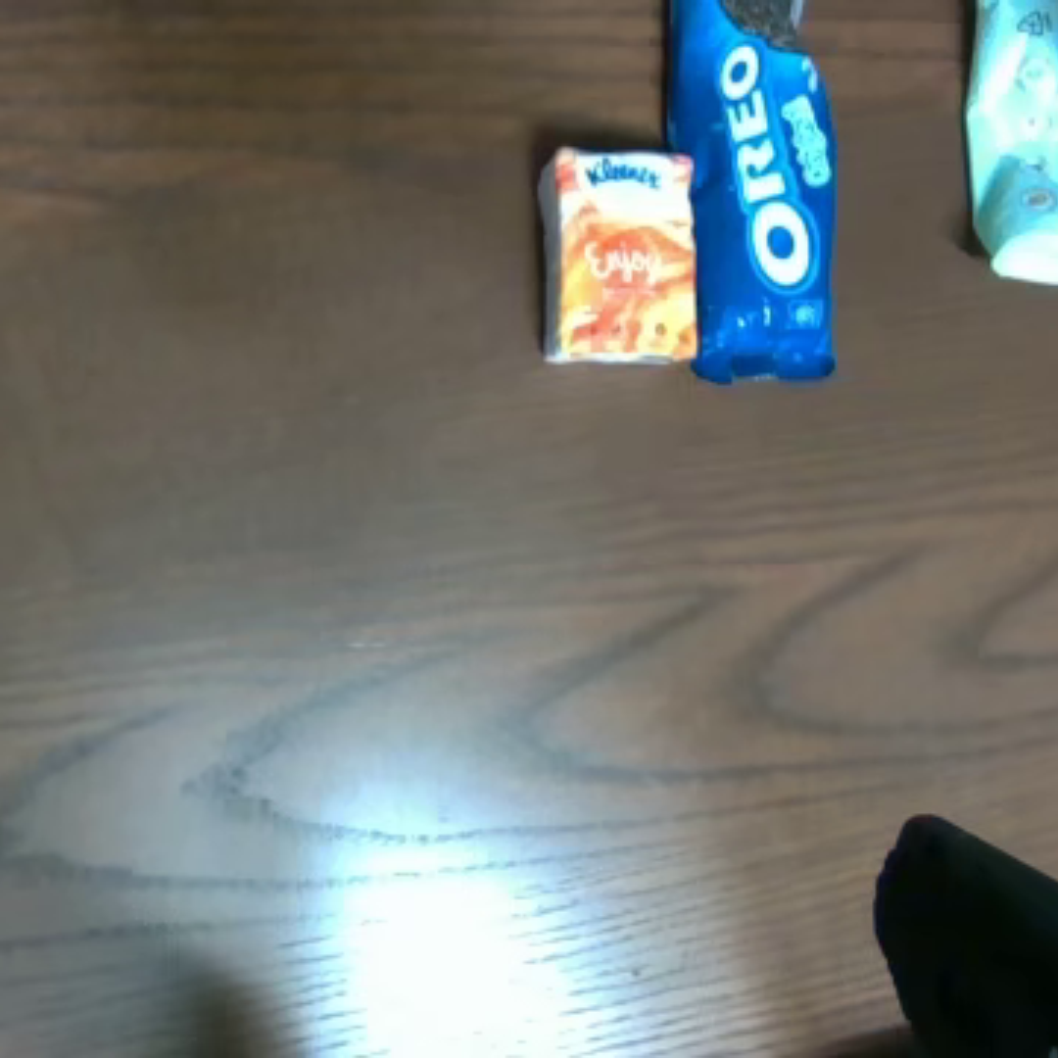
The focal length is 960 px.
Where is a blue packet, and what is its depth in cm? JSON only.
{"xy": [750, 116], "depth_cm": 33.9}
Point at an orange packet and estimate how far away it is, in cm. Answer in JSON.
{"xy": [612, 195], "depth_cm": 33.7}
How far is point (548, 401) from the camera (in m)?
0.369
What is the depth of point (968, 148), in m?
0.392
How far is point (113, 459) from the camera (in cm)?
34.4
